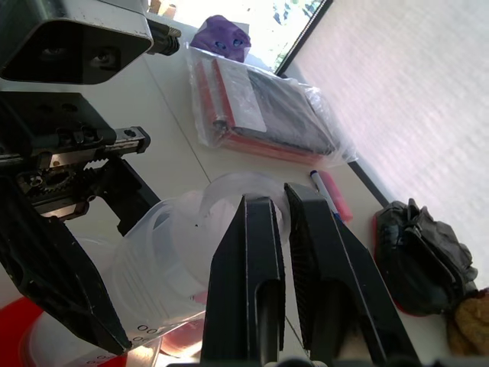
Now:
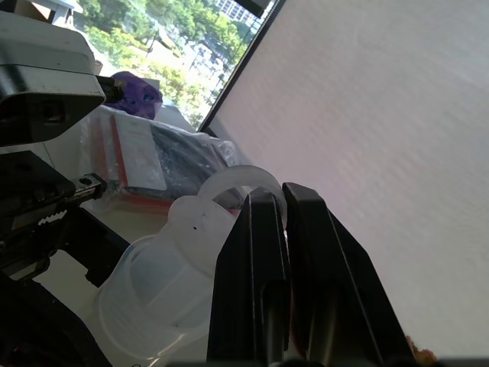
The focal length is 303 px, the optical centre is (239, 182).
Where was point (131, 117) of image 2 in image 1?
[230, 61]
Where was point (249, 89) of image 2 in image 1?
[331, 33]
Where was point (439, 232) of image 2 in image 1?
out of view
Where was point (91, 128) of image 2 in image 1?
[196, 71]
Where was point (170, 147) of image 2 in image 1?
[266, 91]
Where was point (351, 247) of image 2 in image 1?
on the gripper
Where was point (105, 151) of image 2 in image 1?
[211, 93]
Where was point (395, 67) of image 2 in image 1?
out of view
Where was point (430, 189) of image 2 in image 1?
out of view
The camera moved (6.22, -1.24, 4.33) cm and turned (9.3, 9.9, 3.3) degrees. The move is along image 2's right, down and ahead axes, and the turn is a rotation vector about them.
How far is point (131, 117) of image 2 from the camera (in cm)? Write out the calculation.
Match in image 1: (230, 61)
Lens distortion: small
Corrected for the turn = (230, 61) rotated by (-9.3, -9.9, -3.3) degrees = (173, 115)
Shift in x = 173 − 131 = 42 px
Pixels from centre = 173 − 239 = -66 px
Depth = (focal length × move right − pixels from centre × move ahead) ÷ shift = (303 × 6.22 − (-66) × 4.33) ÷ 42 = (1884.66 − (-285.78)) ÷ 42 = 2170.44 ÷ 42 = 51.7 cm
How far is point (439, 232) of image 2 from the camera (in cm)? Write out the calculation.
Match in image 1: out of view, so can't triangulate
Depth by eye ≈ 64.0 cm
